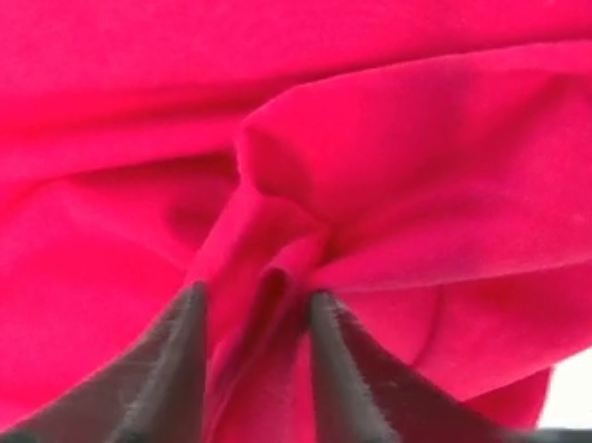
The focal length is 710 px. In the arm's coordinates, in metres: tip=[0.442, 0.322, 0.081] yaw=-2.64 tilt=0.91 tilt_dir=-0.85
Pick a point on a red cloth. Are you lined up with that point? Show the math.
Red cloth: pixel (452, 107)
Spot straight below the gripper: (263, 303)
Error right in the picture: about 0.041 m
Error up in the picture: about 0.043 m
Picture right, in the arm's axes = (cos(yaw), sin(yaw)) = (cos(-2.64), sin(-2.64)) = (-0.877, -0.481)
Picture up, in the arm's axes = (-sin(yaw), cos(yaw)) = (0.481, -0.877)
Move = error right * picture right + error up * picture up = 0.041 * (-0.877, -0.481) + 0.043 * (0.481, -0.877) = (-0.015, -0.057) m
Goal = tip + move = (0.442, 0.322) + (-0.015, -0.057) = (0.427, 0.265) m
Distance to move = sqrt((-0.015)^2 + (-0.057)^2) = 0.059 m
Lined up (within 0.02 m)? 0.059 >= 0.02, so no
